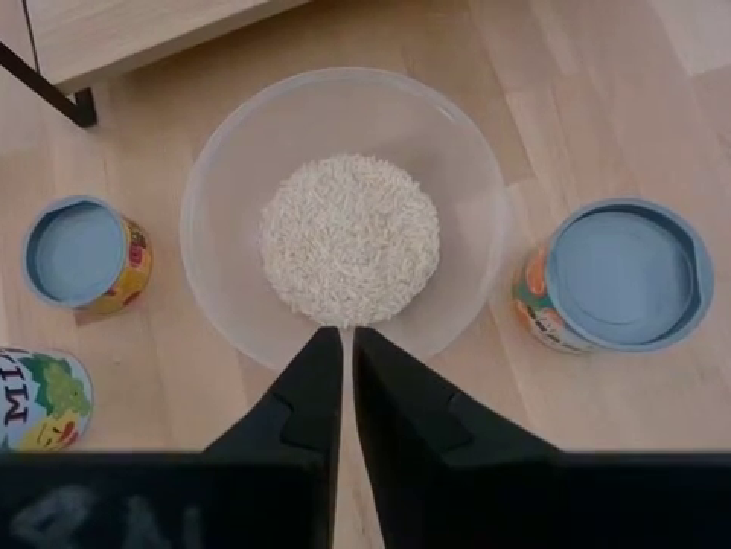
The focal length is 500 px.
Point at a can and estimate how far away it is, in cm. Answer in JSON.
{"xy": [612, 282], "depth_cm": 20.3}
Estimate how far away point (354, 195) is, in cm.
27.5
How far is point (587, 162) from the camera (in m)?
0.27
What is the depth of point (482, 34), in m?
0.30
